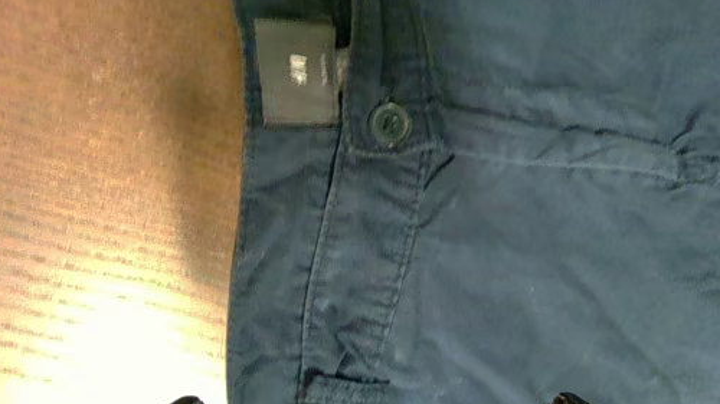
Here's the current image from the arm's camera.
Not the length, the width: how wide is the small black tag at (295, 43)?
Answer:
3.0 cm
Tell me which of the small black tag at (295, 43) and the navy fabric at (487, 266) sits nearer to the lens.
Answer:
The small black tag
